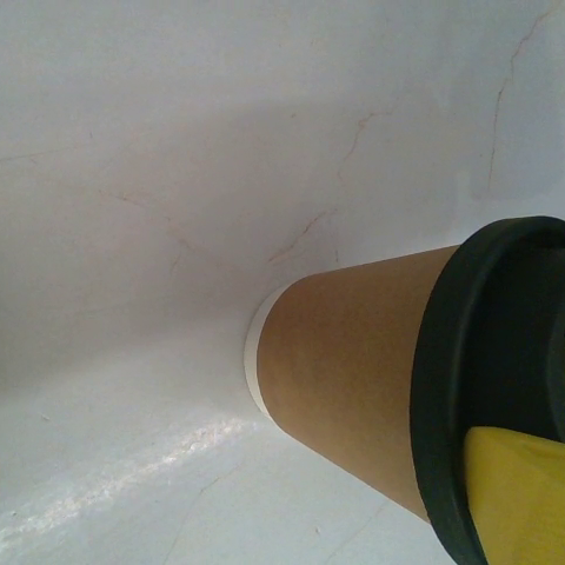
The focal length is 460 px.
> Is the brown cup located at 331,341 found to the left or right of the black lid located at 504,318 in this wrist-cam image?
left
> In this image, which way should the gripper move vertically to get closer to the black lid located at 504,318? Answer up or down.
up
